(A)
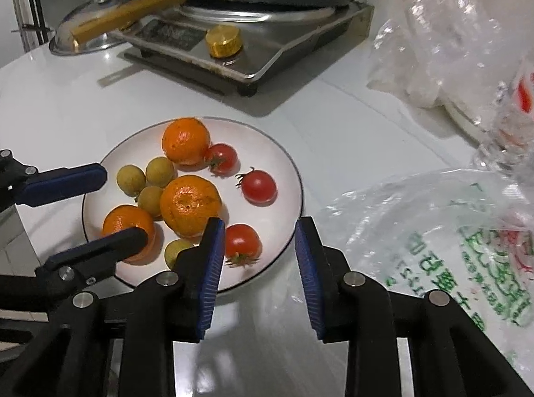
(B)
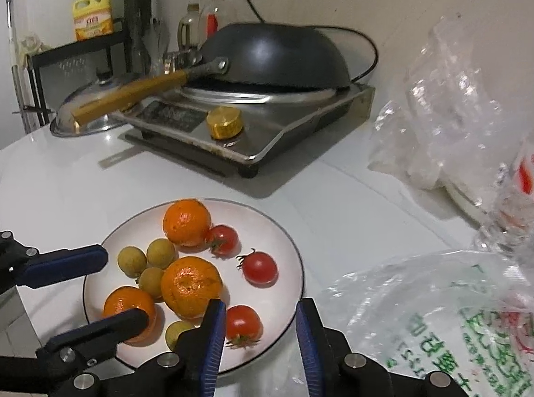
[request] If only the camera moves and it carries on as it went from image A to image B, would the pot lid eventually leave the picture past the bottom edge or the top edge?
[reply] The bottom edge
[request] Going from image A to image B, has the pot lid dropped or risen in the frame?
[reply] Dropped
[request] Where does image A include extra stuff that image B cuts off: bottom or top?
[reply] Bottom
